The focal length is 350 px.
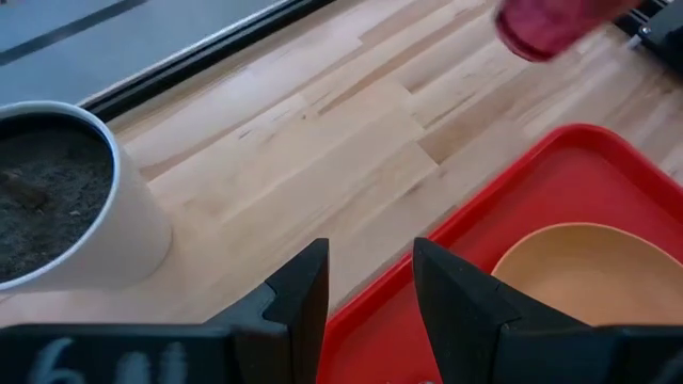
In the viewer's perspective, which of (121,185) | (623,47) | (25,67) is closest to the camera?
(121,185)

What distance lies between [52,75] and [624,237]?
1.902 m

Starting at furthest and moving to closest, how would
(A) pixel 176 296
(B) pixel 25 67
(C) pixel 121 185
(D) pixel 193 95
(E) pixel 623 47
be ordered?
(B) pixel 25 67 > (E) pixel 623 47 > (D) pixel 193 95 > (A) pixel 176 296 > (C) pixel 121 185

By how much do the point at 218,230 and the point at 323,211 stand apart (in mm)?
111

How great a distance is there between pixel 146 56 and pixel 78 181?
1510 mm

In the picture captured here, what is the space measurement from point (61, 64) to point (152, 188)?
5.050 feet

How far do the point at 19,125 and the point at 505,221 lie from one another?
0.440 m

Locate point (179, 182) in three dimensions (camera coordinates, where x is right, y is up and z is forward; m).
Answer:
(-0.178, 0.013, 0.373)

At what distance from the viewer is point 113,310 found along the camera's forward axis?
1.058 ft

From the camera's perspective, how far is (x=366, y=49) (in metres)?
0.458

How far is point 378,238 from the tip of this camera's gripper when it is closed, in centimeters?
25.8

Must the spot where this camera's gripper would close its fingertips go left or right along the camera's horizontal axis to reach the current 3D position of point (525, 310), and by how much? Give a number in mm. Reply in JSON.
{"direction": "right", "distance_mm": 23}

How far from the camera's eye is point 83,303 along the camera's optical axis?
323mm

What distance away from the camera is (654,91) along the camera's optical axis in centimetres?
46.5

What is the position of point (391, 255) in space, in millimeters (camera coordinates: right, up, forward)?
(49, -63, 359)

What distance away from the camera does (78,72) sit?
4.664ft

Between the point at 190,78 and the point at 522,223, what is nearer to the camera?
the point at 522,223

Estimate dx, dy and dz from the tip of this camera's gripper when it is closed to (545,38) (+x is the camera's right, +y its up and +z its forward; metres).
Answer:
(0.138, 0.134, 0.142)

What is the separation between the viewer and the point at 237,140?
397mm

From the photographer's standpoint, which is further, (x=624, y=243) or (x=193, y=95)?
(x=193, y=95)

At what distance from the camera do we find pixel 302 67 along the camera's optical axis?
0.440 m

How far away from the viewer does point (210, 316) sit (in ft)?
1.071

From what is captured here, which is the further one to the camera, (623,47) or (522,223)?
(623,47)

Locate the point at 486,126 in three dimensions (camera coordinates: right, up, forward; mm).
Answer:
(176, 85, 426)

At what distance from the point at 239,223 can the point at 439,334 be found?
1.004 feet

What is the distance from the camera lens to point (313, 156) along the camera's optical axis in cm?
39.6

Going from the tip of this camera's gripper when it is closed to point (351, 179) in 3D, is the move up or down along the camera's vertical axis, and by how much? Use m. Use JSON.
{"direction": "up", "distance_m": 0.036}
